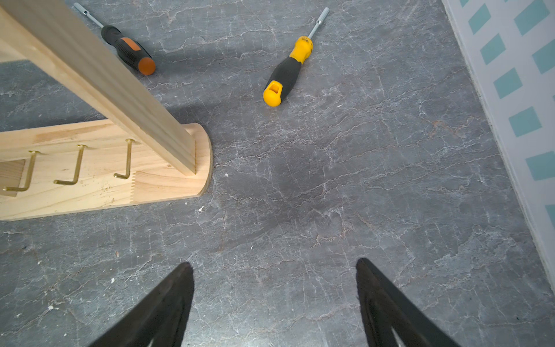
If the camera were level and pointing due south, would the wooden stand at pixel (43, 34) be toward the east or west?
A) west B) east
B
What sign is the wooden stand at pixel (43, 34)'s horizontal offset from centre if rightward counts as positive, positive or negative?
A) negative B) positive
A
